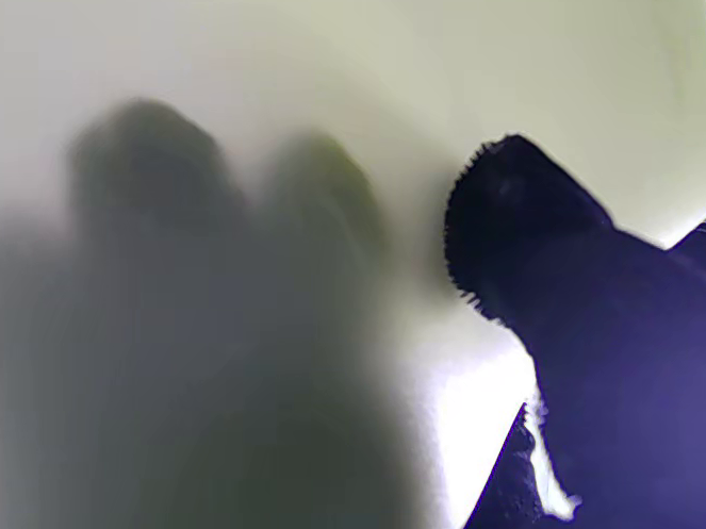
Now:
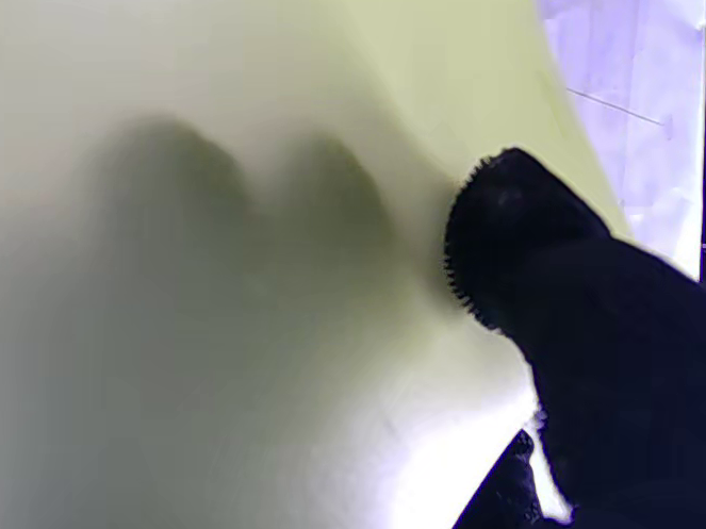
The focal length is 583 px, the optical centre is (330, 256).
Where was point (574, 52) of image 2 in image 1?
hidden
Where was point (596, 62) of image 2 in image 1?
hidden
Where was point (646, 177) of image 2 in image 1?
hidden
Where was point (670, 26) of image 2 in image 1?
out of view
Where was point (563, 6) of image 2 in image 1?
out of view
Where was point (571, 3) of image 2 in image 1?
out of view
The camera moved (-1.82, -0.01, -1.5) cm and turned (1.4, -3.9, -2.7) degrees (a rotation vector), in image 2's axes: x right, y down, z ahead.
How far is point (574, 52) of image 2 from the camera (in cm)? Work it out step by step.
Match in image 1: hidden, so can't triangulate
Estimated depth ≈ 65.5 cm
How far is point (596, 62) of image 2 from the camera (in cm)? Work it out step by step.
Match in image 1: hidden, so can't triangulate
Estimated depth ≈ 67.1 cm
